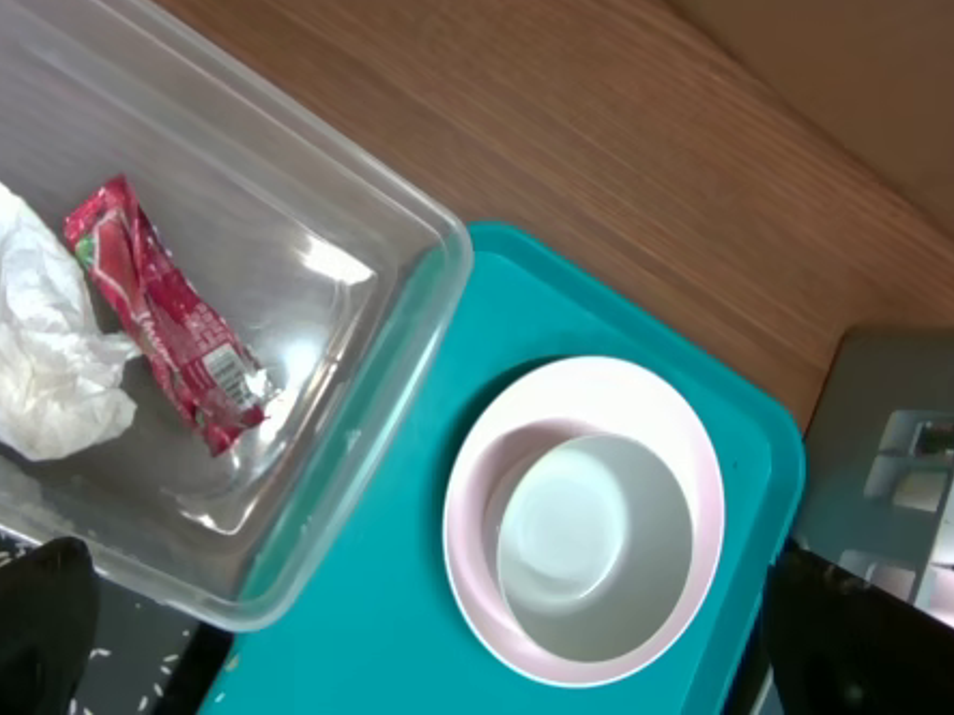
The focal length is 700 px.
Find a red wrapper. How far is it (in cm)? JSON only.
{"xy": [209, 374], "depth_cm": 32.1}
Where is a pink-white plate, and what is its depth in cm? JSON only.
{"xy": [587, 396], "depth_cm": 41.5}
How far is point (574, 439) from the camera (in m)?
0.411
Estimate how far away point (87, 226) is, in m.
0.321
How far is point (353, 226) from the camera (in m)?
0.377
